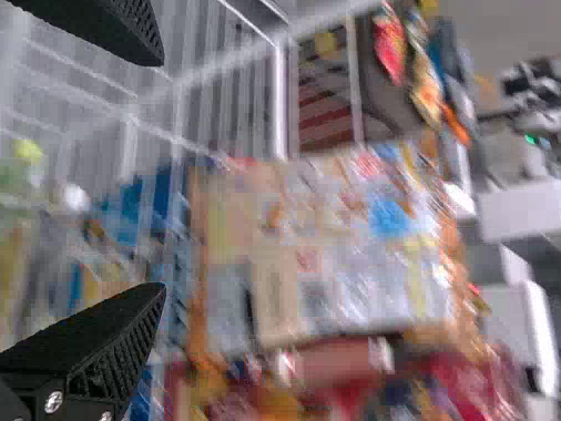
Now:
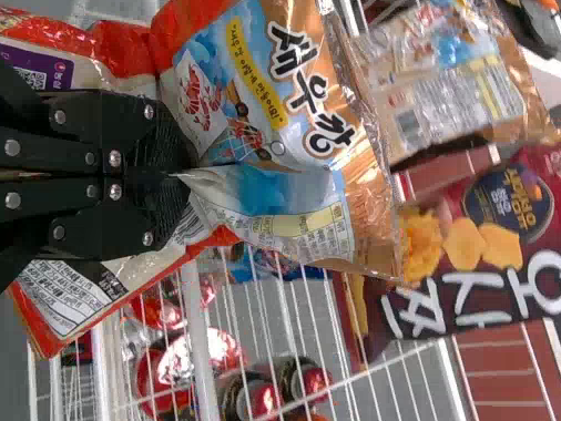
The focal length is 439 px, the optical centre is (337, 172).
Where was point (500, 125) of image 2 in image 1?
[421, 325]
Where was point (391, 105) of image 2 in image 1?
[301, 266]
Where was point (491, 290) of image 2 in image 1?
out of view
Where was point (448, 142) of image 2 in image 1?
[357, 331]
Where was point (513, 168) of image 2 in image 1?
[426, 385]
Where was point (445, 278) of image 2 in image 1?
out of view
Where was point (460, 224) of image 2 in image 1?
out of view
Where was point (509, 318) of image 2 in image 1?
out of view
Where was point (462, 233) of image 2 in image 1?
out of view
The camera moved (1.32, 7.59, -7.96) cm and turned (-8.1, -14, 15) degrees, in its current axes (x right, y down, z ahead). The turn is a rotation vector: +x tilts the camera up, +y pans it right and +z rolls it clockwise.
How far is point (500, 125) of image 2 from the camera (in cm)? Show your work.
Same point in image 1: (421, 325)
Lens distortion: small
With the camera's turn undone = (421, 325) rotated by (8.1, 14, -15) degrees = (566, 227)
Disparity in y = 227 − 125 = 102 px
Pixels from centre = 227 − 172 = 55 px
Depth = (focal length × move down − pixels from centre × move ahead) / disparity = (439 × 7.59 − 55 × (-7.96)) / 102 = (3332.01 − (-437.8)) / 102 = 3769.81 / 102 = 37.0 cm
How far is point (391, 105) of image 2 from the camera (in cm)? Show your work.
Same point in image 1: (301, 266)
Lens distortion: small
With the camera's turn undone = (301, 266) rotated by (8.1, 14, -15) degrees = (425, 196)
Disparity in y = 196 − 105 = 91 px
Pixels from centre = 196 − 172 = 24 px
Depth = (focal length × move down − pixels from centre × move ahead) / disparity = (439 × 7.59 − 24 × (-7.96)) / 91 = (3332.01 − (-191.04)) / 91 = 3523.05 / 91 = 38.7 cm
